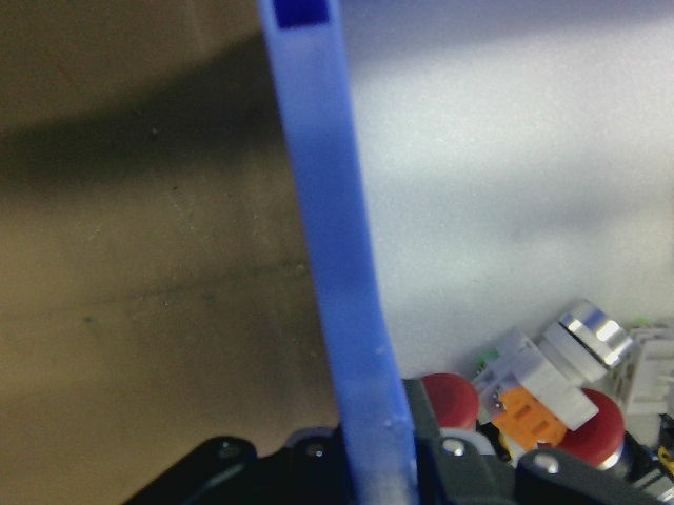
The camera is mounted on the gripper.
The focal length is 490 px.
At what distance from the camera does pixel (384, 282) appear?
9.2 inches

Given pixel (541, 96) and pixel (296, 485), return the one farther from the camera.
Pixel (541, 96)

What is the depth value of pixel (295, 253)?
9.1 inches

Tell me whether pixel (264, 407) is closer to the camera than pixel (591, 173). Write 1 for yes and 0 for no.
0

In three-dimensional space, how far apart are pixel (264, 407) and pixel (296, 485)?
6.7 inches

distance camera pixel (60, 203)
8.2 inches

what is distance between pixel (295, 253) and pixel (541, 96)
5.1 inches

